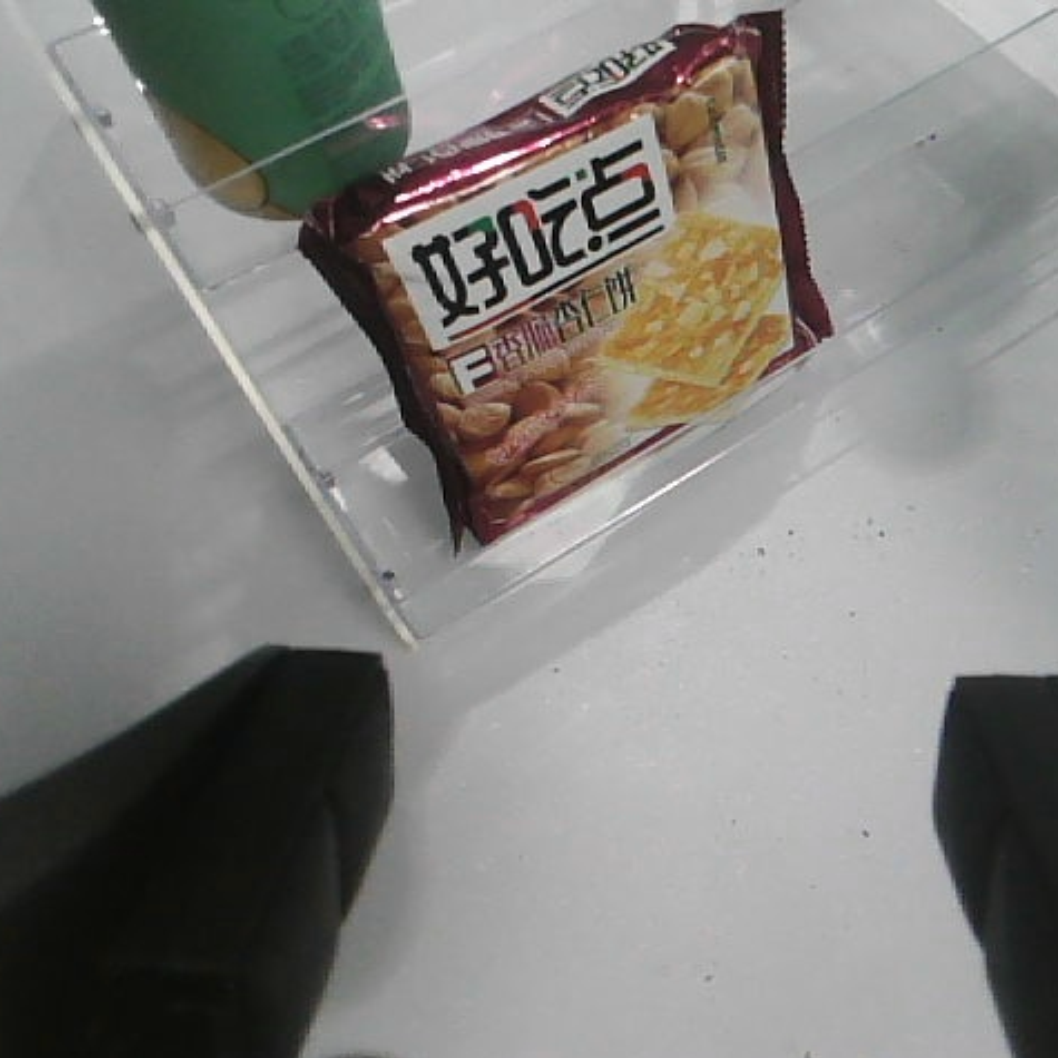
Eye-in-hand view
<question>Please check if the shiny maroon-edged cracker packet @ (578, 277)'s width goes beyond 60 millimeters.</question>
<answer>Yes</answer>
